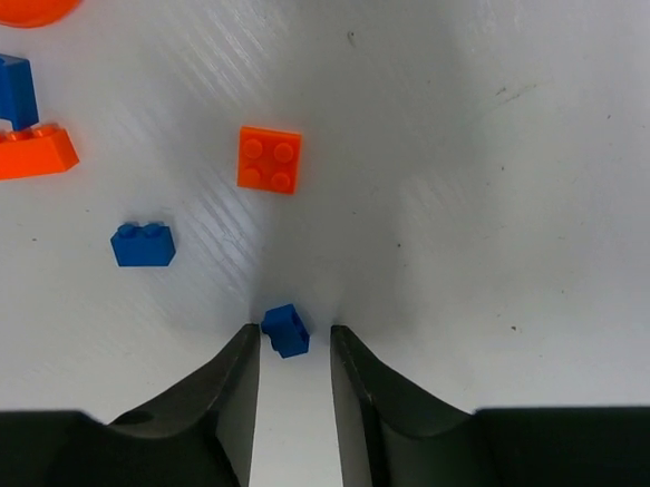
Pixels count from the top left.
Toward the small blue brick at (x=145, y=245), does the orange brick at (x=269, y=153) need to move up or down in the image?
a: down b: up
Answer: a
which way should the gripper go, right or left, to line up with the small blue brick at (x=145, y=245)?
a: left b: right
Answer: a
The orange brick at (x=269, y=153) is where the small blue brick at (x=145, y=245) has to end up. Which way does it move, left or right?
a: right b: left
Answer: a
